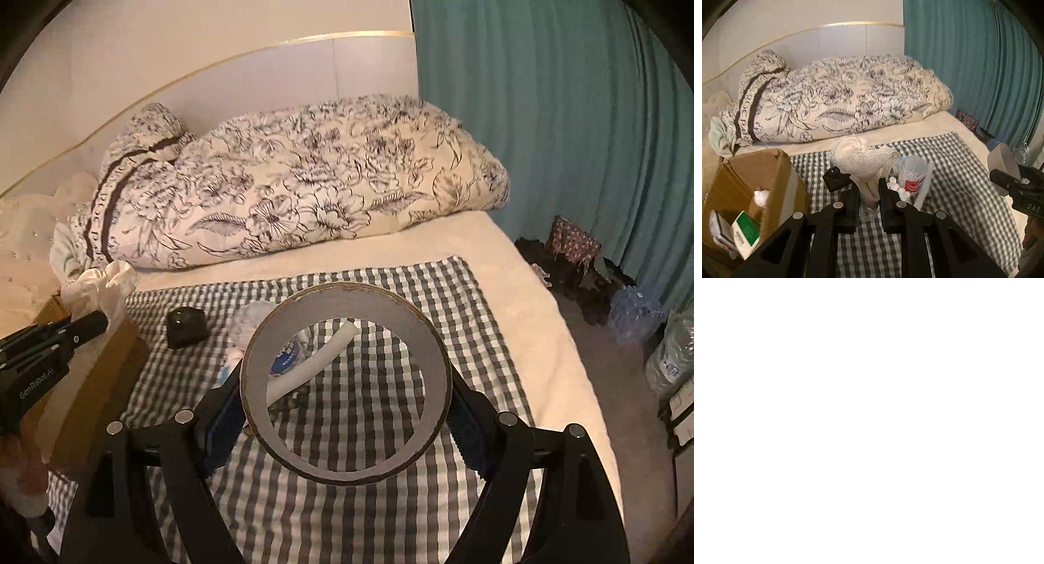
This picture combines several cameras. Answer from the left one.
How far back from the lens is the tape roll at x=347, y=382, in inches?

11.5 in.

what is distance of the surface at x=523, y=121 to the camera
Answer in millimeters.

Looks like 881 mm.

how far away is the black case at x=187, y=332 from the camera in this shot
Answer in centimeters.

I'd say 35.1 cm.

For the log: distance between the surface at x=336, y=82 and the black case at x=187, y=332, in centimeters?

Approximately 107.1 cm.

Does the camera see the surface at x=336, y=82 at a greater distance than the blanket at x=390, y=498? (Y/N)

Y.

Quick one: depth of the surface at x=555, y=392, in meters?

Approximately 0.220 m.

